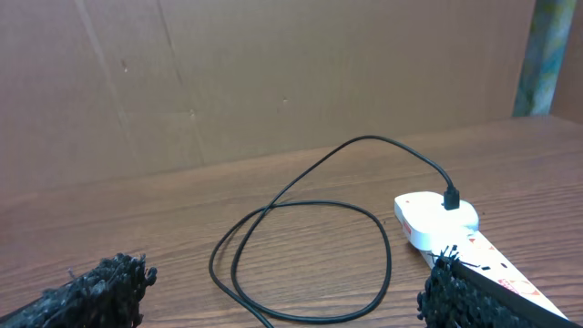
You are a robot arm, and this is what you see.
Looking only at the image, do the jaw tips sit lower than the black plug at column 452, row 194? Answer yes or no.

Yes

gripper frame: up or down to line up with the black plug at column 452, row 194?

down

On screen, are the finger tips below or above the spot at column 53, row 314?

Above

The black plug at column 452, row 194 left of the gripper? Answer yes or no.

No

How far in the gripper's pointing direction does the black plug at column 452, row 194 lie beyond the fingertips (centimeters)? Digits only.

18.9

